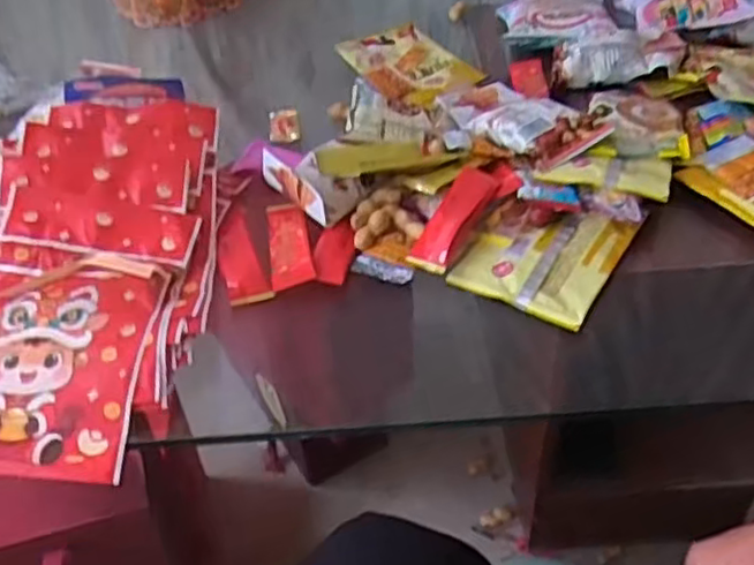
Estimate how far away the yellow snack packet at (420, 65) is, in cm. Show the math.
Endpoints: (335, 47), (485, 76)
Real span ≈ 16.2 cm
Apparent span = √((485 - 335)² + (76 - 47)²) = 153 px
Focal length ≈ 770 px
Depth = focal length · real span / apparent span = 770 · 16.2 / 153 = 81.5 cm
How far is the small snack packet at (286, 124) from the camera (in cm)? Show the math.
Endpoints: (284, 108), (284, 143)
Real span ≈ 3.4 cm
Apparent span = 143 - 108 = 35 px
Depth = focal length · real span / apparent span = 770 · 3.4 / 35 = 74.8 cm
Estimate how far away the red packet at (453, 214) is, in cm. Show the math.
Endpoints: (486, 172), (424, 270)
Real span ≈ 8.9 cm
Apparent span = √((486 - 424)² + (270 - 172)²) = 116 px
Depth = focal length · real span / apparent span = 770 · 8.9 / 116 = 59.1 cm
